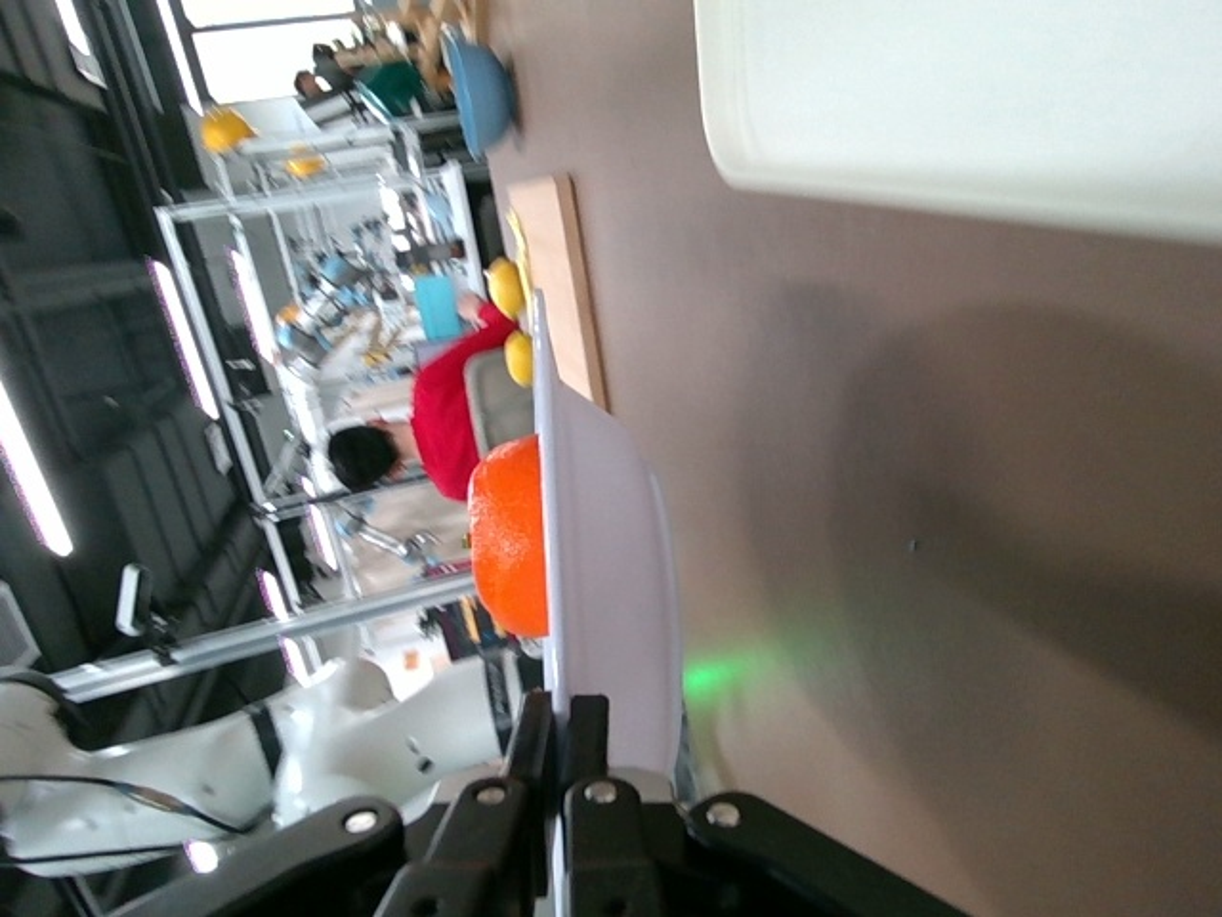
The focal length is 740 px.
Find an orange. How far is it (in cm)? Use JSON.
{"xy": [508, 537], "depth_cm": 22.2}
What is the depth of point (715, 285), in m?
0.415
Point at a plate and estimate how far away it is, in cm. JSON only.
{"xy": [608, 554], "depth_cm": 17.4}
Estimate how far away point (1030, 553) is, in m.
0.222
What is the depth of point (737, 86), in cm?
31.9
